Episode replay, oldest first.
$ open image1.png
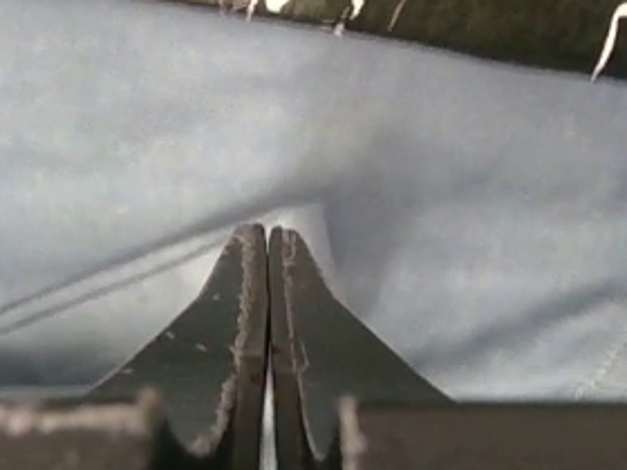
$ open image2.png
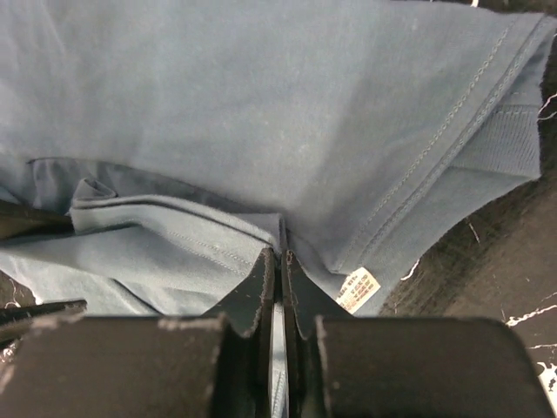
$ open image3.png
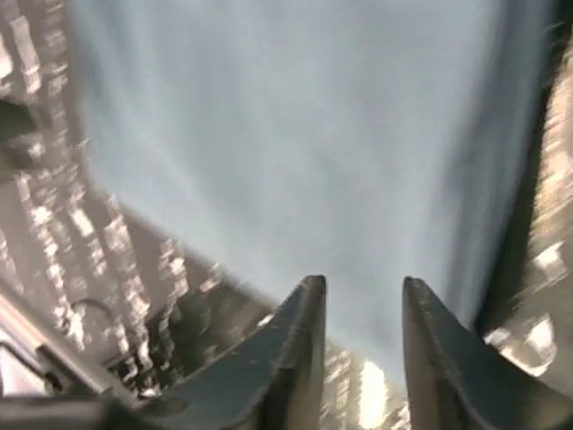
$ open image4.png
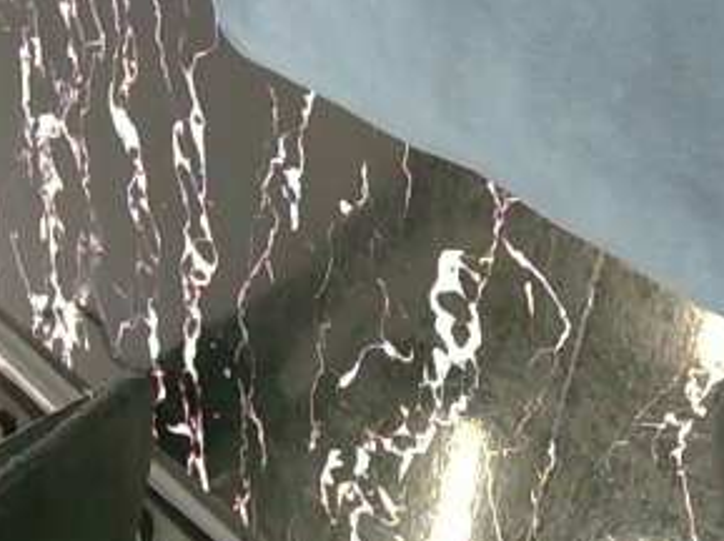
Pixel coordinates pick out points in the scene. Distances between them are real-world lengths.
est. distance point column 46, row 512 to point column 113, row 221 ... 0.42 m.
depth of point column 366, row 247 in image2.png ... 0.15 m.
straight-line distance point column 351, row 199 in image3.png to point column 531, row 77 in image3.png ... 0.08 m.
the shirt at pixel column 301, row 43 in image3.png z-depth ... 0.22 m.
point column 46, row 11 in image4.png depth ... 0.52 m.
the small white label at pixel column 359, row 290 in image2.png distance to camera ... 0.16 m.
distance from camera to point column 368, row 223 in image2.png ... 0.15 m.
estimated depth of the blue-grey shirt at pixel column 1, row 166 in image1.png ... 0.19 m.
